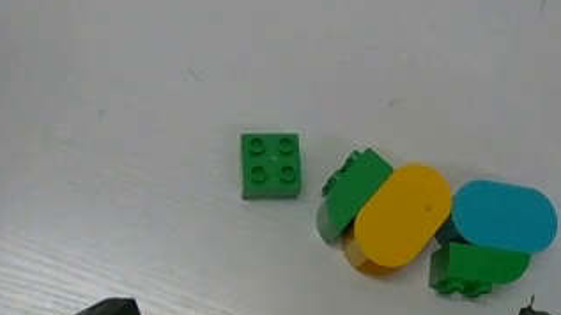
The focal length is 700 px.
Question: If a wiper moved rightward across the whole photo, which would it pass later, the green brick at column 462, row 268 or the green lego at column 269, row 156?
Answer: The green brick.

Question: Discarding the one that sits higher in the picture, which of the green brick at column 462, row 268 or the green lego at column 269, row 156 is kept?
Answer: The green brick.

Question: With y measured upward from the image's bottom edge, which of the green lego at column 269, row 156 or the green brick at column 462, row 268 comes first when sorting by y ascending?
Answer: The green brick.

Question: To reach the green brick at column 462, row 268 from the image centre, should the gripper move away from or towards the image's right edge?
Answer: Towards.

